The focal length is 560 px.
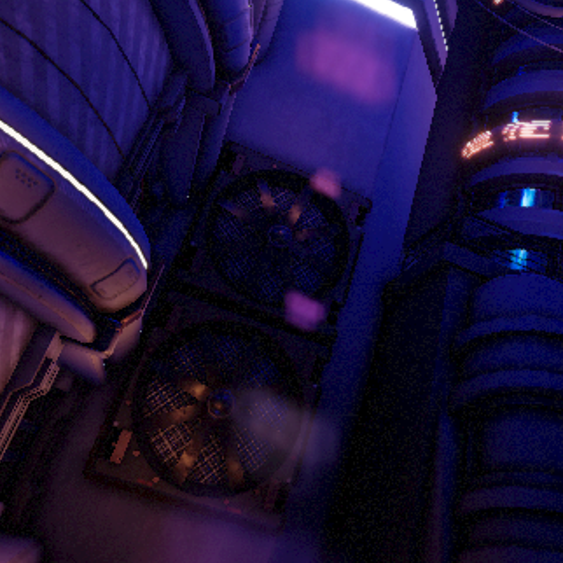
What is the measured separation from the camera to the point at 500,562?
937cm

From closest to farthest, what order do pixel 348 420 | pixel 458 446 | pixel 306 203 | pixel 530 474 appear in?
1. pixel 530 474
2. pixel 458 446
3. pixel 306 203
4. pixel 348 420

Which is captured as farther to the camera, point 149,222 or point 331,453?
point 331,453

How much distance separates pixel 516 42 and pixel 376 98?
46.7 feet

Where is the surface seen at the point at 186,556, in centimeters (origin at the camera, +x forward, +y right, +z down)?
(1235, -195, 570)

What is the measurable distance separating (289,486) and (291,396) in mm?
2009

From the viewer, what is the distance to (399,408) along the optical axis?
1392 cm

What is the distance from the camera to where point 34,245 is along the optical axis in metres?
6.34

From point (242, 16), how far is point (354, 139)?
7.99 m

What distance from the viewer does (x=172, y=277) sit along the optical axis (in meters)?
13.2

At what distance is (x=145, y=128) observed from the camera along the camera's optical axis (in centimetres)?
889

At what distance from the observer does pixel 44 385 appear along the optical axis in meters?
7.80

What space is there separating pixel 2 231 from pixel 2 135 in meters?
1.07

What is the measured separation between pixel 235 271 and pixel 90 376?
4.11 meters

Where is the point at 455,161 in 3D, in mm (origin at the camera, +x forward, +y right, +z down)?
(26237, 8450, -5840)

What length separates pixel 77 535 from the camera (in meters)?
12.0

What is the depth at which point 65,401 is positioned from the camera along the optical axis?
1213 cm

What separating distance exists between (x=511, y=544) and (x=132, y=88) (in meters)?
9.63

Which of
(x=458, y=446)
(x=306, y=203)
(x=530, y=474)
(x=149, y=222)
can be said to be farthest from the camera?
(x=306, y=203)

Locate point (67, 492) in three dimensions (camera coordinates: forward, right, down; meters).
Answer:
(12.18, -4.36, 4.27)

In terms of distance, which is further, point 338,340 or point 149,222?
point 338,340

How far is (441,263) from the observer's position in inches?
551

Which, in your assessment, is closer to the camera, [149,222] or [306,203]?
[149,222]
